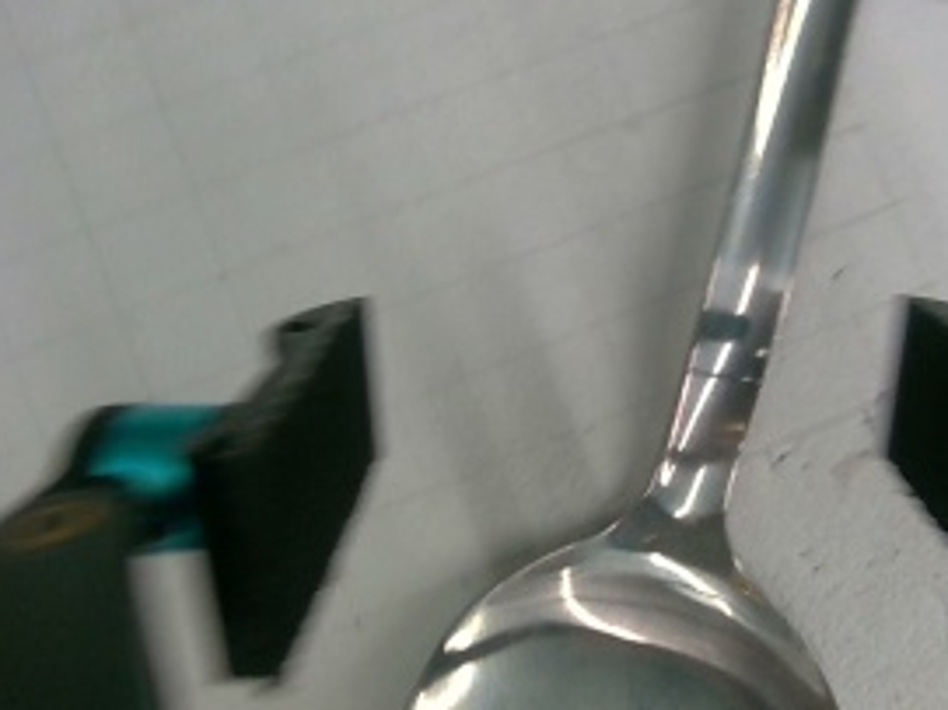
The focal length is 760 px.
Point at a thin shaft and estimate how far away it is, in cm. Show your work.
Position in the image: (757, 257)
Opposite edges: (731, 198), (806, 217)
Apparent span = √((806 − 731)² + (217 − 198)²) = 77 px
Real span ≈ 1.7 cm
Distance = focal length × real span ÷ apparent span = 760 × 1.7 ÷ 77 = 16.8 cm
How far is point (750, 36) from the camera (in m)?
0.171
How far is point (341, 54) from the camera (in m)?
0.166
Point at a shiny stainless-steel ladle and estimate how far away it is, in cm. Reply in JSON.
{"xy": [627, 641], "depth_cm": 15.8}
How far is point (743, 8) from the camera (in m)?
0.171
